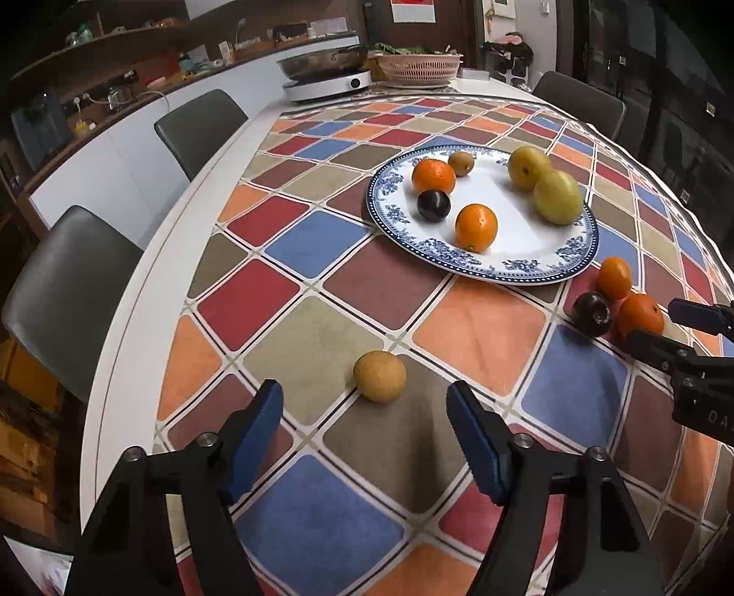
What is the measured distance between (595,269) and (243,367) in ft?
0.909

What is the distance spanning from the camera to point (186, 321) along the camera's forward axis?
198 mm

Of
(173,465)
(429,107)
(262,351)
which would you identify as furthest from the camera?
(429,107)

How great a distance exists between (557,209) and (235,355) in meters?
0.272

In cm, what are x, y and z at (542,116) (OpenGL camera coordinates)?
(39.6, 43.5, -41.9)

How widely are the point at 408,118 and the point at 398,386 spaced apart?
0.457m

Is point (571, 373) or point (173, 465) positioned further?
point (571, 373)

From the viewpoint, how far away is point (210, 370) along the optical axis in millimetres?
169

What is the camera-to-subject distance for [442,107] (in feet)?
1.428

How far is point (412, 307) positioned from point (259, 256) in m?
0.138

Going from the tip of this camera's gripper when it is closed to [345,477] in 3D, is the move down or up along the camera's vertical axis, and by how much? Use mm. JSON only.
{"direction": "down", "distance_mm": 48}

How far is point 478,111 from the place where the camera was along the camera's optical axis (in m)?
0.417

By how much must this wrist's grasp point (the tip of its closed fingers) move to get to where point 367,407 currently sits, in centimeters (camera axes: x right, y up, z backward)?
(0.2, -1.6, -1.4)

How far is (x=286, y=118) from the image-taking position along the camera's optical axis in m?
0.509

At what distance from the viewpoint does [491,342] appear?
0.155 meters

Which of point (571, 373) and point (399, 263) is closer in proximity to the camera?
point (571, 373)

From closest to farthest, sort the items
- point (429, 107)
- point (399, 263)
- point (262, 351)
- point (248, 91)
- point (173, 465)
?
point (173, 465) → point (262, 351) → point (399, 263) → point (429, 107) → point (248, 91)

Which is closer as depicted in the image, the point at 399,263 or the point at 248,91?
the point at 399,263

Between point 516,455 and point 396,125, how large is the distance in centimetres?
46.6

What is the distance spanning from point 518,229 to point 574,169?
0.707 ft

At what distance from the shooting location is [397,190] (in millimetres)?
241

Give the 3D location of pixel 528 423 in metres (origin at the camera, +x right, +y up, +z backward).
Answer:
(0.088, -0.060, -0.124)

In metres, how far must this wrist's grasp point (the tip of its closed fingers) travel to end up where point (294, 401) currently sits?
0.047

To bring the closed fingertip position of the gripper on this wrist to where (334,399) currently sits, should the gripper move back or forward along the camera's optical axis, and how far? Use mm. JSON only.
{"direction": "forward", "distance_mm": 19}

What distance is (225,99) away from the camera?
0.661 m

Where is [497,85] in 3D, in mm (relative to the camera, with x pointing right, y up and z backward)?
(446, 759, -637)

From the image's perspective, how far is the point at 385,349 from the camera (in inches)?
6.41
